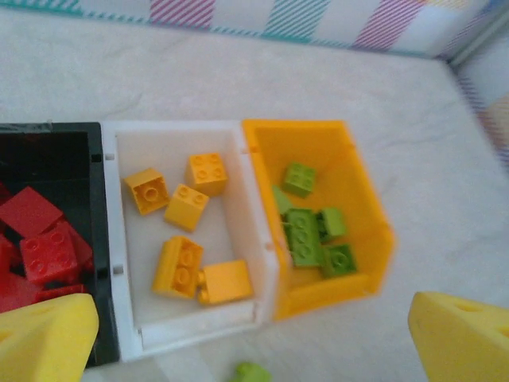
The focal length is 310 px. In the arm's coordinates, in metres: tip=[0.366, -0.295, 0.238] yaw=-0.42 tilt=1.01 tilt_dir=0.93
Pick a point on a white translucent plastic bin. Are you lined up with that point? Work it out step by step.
White translucent plastic bin: pixel (156, 324)
Where the gripper would land, going straight down: (176, 346)
Offset right in the picture ≈ -0.018 m
Offset up in the picture ≈ 0.014 m
Picture right, in the arm's axes = (cos(yaw), sin(yaw)) = (cos(-0.42), sin(-0.42)) = (0.913, -0.408)
Picture up, in the arm's axes = (-sin(yaw), cos(yaw)) = (0.408, 0.913)
Move = offset right * picture right + offset up * picture up = -0.018 * (0.913, -0.408) + 0.014 * (0.408, 0.913) = (-0.011, 0.020) m
Goal = tip + move = (0.366, -0.295) + (-0.011, 0.020) = (0.355, -0.275) m
Length of the move = sqrt((-0.011)^2 + 0.020^2) = 0.023 m
Lined up (within 0.02 m)? 0.023 >= 0.02, so no
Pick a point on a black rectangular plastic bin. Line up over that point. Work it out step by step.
Black rectangular plastic bin: pixel (53, 158)
Where the gripper would land, going straight down: (176, 346)
Offset right in the picture ≈ -0.120 m
Offset up in the picture ≈ 0.142 m
Picture right, in the arm's axes = (cos(yaw), sin(yaw)) = (cos(-0.42), sin(-0.42)) = (0.913, -0.408)
Picture up, in the arm's axes = (-sin(yaw), cos(yaw)) = (0.408, 0.913)
Move = offset right * picture right + offset up * picture up = -0.120 * (0.913, -0.408) + 0.142 * (0.408, 0.913) = (-0.052, 0.179) m
Goal = tip + move = (0.366, -0.295) + (-0.052, 0.179) = (0.314, -0.116) m
Length of the move = sqrt((-0.052)^2 + 0.179^2) = 0.186 m
Lined up before the move (within 0.02 m)? 0.186 >= 0.02, so no
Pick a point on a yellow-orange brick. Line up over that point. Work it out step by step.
Yellow-orange brick: pixel (188, 203)
Where the gripper would land, going straight down: (176, 346)
Offset right in the picture ≈ -0.002 m
Offset up in the picture ≈ 0.121 m
Picture right, in the arm's axes = (cos(yaw), sin(yaw)) = (cos(-0.42), sin(-0.42)) = (0.913, -0.408)
Picture up, in the arm's axes = (-sin(yaw), cos(yaw)) = (0.408, 0.913)
Move = offset right * picture right + offset up * picture up = -0.002 * (0.913, -0.408) + 0.121 * (0.408, 0.913) = (0.048, 0.111) m
Goal = tip + move = (0.366, -0.295) + (0.048, 0.111) = (0.414, -0.184) m
Length of the move = sqrt(0.048^2 + 0.111^2) = 0.121 m
Lined up before the move (within 0.02 m)? 0.121 >= 0.02, so no
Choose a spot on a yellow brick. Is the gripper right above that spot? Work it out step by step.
Yellow brick: pixel (176, 278)
Where the gripper would land, going straight down: (176, 346)
Offset right in the picture ≈ -0.005 m
Offset up in the picture ≈ 0.051 m
Picture right, in the arm's axes = (cos(yaw), sin(yaw)) = (cos(-0.42), sin(-0.42)) = (0.913, -0.408)
Picture up, in the arm's axes = (-sin(yaw), cos(yaw)) = (0.408, 0.913)
Move = offset right * picture right + offset up * picture up = -0.005 * (0.913, -0.408) + 0.051 * (0.408, 0.913) = (0.016, 0.049) m
Goal = tip + move = (0.366, -0.295) + (0.016, 0.049) = (0.382, -0.246) m
Length of the move = sqrt(0.016^2 + 0.049^2) = 0.052 m
Lined up (within 0.02 m)? 0.052 >= 0.02, so no
